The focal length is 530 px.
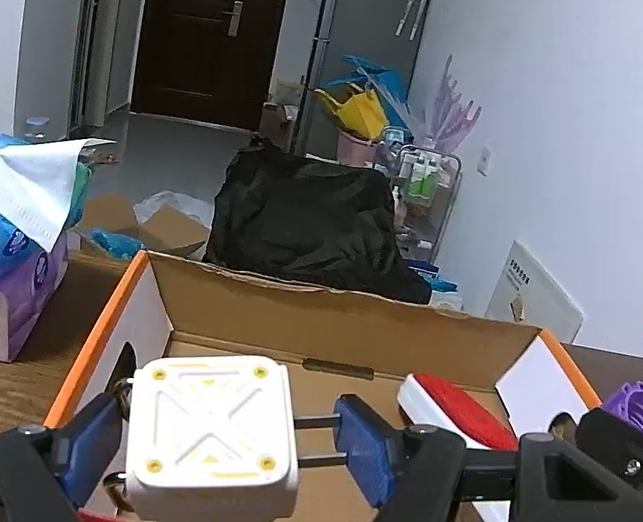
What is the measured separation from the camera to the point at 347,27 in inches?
103.91

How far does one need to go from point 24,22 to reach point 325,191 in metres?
1.775

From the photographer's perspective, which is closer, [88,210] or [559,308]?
[559,308]

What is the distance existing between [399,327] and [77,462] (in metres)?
0.325

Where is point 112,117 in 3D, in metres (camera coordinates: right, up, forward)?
(-1.648, 1.175, 3.952)

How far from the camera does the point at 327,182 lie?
1.457 metres

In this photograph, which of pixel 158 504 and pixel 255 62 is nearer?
pixel 158 504

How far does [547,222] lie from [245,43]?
3.564 meters

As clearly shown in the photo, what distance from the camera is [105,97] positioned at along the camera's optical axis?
3.516 metres

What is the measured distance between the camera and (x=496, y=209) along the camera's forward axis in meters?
1.615

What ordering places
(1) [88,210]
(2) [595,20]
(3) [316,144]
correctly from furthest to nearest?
1. (3) [316,144]
2. (1) [88,210]
3. (2) [595,20]

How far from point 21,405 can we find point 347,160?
2445 millimetres

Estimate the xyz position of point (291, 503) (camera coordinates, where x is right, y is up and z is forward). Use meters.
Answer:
(-0.006, -0.058, 0.118)

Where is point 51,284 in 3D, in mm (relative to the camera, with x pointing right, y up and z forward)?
(-209, -18, 377)

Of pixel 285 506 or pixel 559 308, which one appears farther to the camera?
pixel 559 308

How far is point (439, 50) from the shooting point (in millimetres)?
2381

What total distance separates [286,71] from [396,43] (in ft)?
5.973

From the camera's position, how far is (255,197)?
1.402 metres

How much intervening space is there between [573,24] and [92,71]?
3183mm

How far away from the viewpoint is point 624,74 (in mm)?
1028

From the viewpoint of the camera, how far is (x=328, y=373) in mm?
404

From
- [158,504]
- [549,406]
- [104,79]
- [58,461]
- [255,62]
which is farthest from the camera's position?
[255,62]

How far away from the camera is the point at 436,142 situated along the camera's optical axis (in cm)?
221.0
